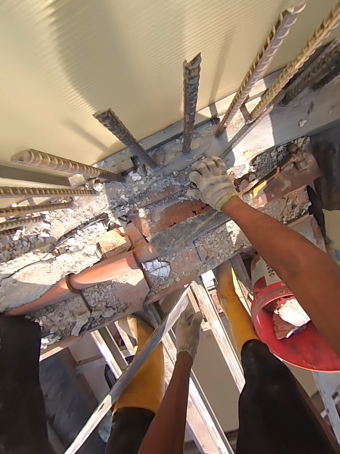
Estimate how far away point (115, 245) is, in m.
0.56
